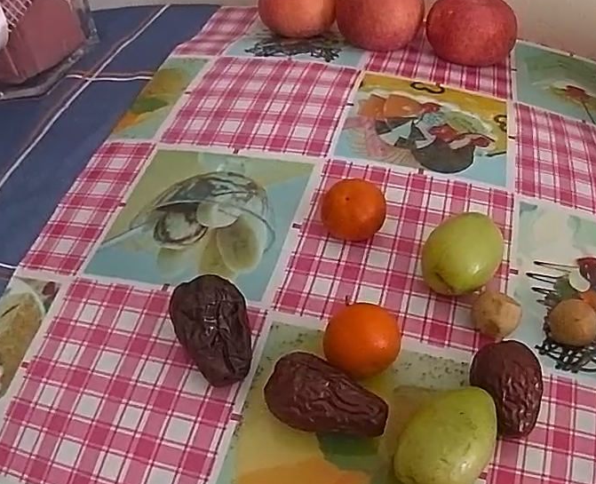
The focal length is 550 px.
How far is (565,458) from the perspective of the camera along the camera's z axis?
22.1cm

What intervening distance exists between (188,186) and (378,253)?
0.433ft

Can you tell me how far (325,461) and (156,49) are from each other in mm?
425

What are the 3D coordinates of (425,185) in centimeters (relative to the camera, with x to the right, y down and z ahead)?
(7.9, -3.9, 34.1)

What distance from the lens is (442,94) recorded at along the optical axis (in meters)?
0.41

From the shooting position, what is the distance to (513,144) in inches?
14.49

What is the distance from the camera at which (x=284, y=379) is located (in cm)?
22.6

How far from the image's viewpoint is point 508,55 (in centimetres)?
44.5

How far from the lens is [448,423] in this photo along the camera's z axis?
20.2 centimetres

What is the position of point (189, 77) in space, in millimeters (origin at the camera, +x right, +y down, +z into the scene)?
(-88, -143, 442)

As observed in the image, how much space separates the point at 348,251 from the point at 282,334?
2.59 inches

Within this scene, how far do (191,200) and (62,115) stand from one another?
0.610 feet

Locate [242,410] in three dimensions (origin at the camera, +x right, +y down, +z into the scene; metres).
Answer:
(-0.026, 0.079, 0.246)

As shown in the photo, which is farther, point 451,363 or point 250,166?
point 250,166

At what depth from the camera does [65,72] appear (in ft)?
1.60

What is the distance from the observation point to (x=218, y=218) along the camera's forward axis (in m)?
0.33

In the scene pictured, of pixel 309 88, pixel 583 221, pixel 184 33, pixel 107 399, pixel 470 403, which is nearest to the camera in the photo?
pixel 470 403

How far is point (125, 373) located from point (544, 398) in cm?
21.3

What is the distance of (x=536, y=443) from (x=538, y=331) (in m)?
0.07

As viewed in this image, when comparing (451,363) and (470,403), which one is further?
(451,363)

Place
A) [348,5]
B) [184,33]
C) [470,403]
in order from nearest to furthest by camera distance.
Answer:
[470,403] < [348,5] < [184,33]

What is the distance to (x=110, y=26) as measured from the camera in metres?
0.56

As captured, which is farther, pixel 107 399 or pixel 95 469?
pixel 107 399
